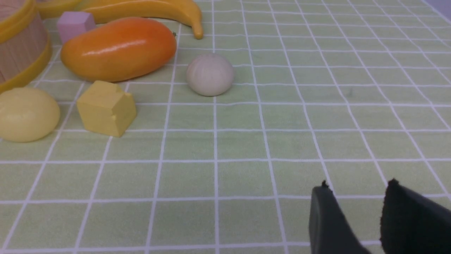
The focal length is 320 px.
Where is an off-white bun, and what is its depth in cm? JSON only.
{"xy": [209, 73], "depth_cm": 32.5}
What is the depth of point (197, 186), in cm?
25.7
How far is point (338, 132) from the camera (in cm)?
31.0
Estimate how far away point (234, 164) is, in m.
0.28
